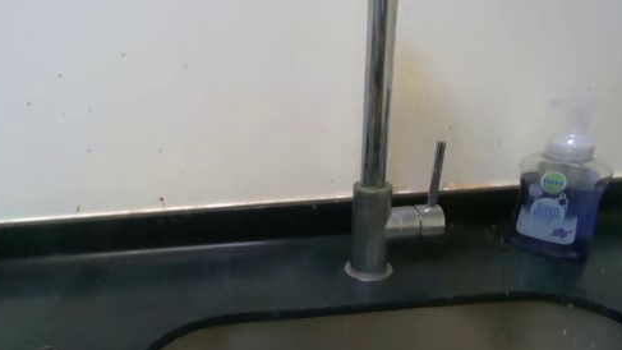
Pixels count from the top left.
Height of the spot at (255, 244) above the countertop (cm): 0.0
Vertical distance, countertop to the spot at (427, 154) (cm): 9.1
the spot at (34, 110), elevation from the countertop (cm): 17.0
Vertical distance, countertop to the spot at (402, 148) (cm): 10.1
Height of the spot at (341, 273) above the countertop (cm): 0.0
